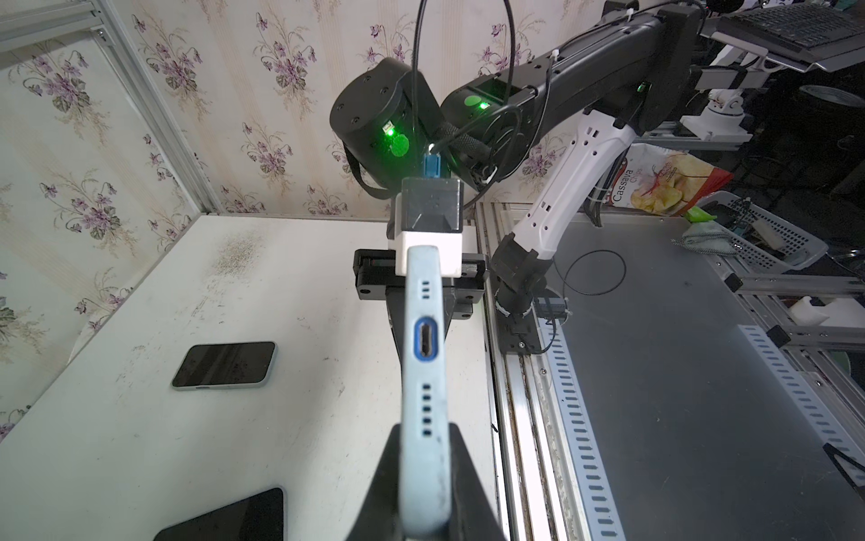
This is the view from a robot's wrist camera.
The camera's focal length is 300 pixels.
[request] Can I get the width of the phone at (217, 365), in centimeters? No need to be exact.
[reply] 7 centimeters
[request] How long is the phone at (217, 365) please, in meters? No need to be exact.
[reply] 0.15 meters
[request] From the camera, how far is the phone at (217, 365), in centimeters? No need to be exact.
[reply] 50 centimeters
